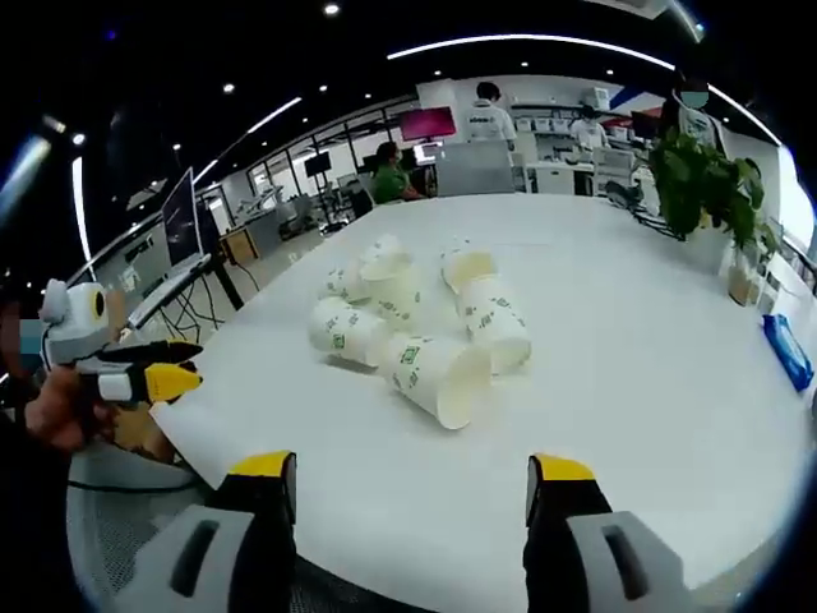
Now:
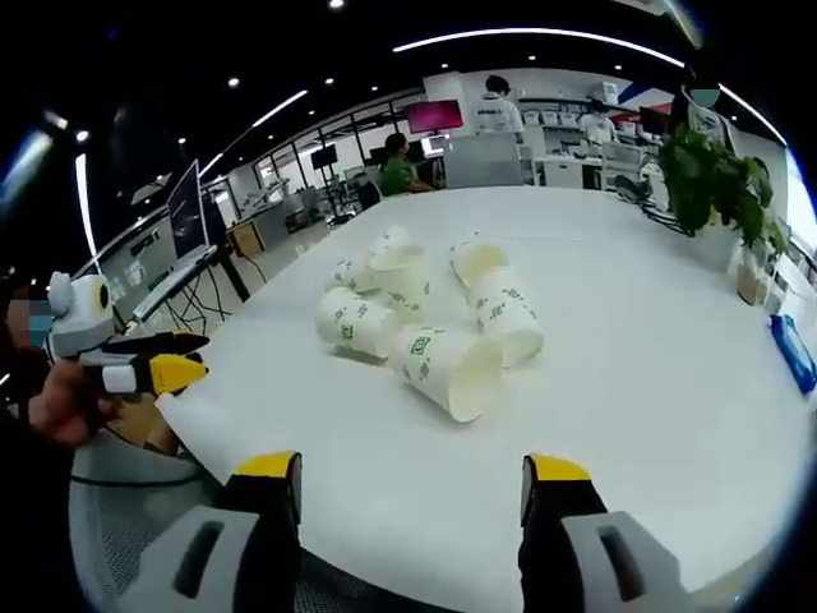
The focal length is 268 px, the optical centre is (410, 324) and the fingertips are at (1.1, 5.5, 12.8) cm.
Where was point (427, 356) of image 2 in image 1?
[416, 365]
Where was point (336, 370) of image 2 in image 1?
[328, 379]
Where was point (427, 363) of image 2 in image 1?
[416, 372]
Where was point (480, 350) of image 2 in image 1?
[469, 357]
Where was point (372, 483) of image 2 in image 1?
[364, 489]
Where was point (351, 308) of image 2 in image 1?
[343, 317]
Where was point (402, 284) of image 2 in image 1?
[393, 293]
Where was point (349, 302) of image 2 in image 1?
[340, 311]
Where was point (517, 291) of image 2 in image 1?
[506, 300]
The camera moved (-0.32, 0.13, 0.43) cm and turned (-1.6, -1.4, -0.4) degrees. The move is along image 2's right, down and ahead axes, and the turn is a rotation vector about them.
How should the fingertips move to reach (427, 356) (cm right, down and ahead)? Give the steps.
In image 1: (416, 365)
Lens distortion: small
With the camera's turn undone = (416, 365) rotated by (1.6, 1.4, 0.4) degrees = (422, 357)
Shift in x = 422 - 427 = -5 px, too small to triangulate
Depth: about 21.8 cm
Right of the camera = (x - centre x) * depth / focal length = (427 - 410) * 21.8 / 268 = 1.4 cm
Down from the camera = (y - centre y) * depth / focal length = (356 - 324) * 21.8 / 268 = 2.6 cm
Offset = (right, down, depth) - fingertips = (1.4, 2.6, 21.8) - (1.1, 5.5, 12.8) = (0.3, -2.9, 9.0) cm
Between the fingers? no
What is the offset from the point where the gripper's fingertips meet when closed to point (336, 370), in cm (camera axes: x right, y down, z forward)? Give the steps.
In image 1: (328, 379)
Lens distortion: small
With the camera's turn undone = (328, 379) rotated by (1.6, 1.4, 0.4) degrees = (335, 370)
Shift in x = 335 - 336 = -1 px, too small to triangulate
Depth: about 30.6 cm
Right of the camera: about -8.8 cm
Down from the camera: about 5.5 cm
Offset = (right, down, depth) - fingertips = (-8.8, 5.5, 30.6) - (1.1, 5.5, 12.8) = (-9.9, 0.0, 17.8) cm
Between the fingers? no
